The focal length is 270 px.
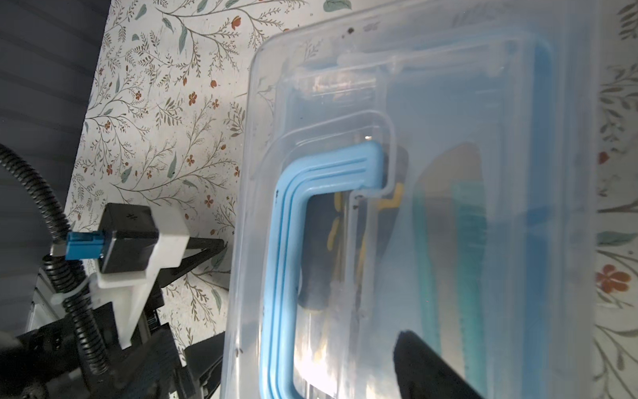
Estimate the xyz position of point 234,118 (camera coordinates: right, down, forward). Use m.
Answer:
(-0.103, -0.091, 0.307)

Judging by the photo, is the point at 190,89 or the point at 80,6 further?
the point at 80,6

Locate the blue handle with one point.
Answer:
(285, 276)

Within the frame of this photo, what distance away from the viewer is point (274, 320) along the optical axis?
0.430 ft

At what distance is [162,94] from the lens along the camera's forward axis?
362 millimetres

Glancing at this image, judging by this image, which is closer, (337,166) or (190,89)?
(337,166)

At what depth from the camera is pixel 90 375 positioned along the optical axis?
0.544ft

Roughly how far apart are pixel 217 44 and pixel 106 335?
0.32 metres

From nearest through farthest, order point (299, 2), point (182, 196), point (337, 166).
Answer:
point (337, 166) → point (299, 2) → point (182, 196)

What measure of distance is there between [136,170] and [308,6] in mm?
321

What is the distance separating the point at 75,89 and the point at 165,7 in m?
0.26

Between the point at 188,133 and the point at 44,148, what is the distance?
36.0 centimetres

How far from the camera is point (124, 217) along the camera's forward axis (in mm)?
146

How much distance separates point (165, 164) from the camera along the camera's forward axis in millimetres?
350

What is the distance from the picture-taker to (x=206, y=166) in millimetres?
319

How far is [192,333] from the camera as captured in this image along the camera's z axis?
0.31 m

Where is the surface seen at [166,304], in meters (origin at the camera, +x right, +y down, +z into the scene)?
(-0.202, 0.129, 0.330)

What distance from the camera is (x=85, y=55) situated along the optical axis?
456mm
